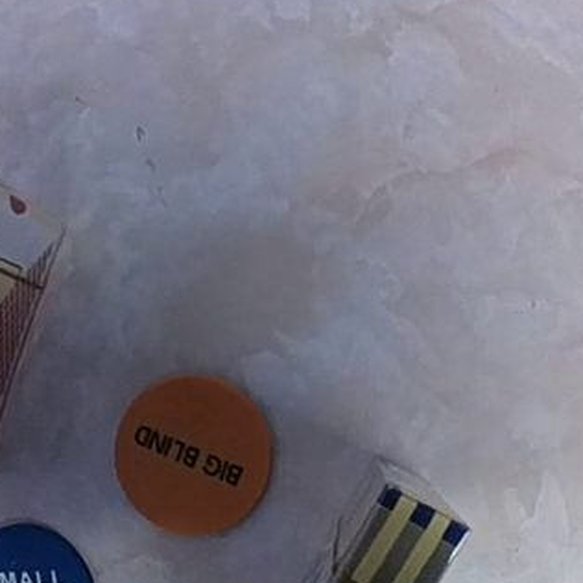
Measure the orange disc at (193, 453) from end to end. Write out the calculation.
True size ≈ 4.8 cm
Edges: (193, 377), (193, 535)
Size in the image = 535 - 377 = 158 px
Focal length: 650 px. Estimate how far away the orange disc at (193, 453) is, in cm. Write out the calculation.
Distance = focal length · true size / size in the image = 650 · 4.8 / 158 = 19.7 cm
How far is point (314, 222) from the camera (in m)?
0.198
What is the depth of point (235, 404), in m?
0.193
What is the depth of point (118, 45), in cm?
21.6
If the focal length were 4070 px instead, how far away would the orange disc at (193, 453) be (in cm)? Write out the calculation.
Distance = focal length · true size / size in the image = 4070 · 4.8 / 158 = 123.6 cm
